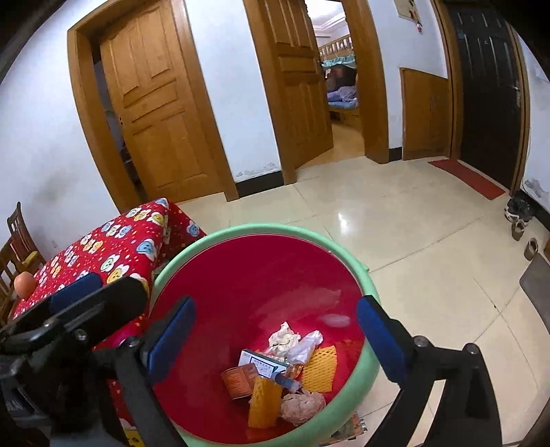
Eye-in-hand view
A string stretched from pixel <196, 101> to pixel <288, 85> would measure 78 cm.
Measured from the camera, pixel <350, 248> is 94 cm away.
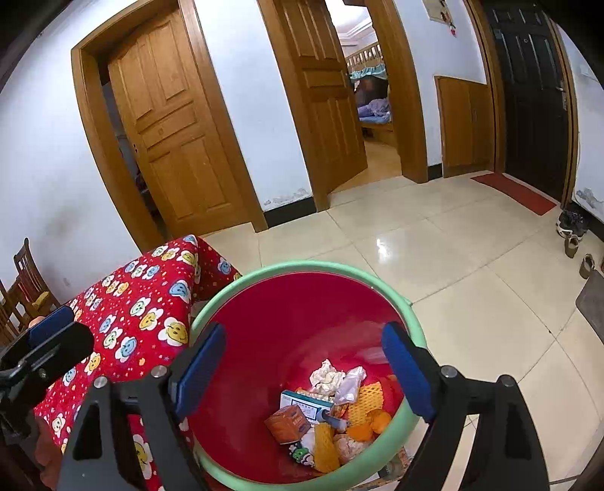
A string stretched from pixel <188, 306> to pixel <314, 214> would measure 139 cm.
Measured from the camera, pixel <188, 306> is 26 cm away.
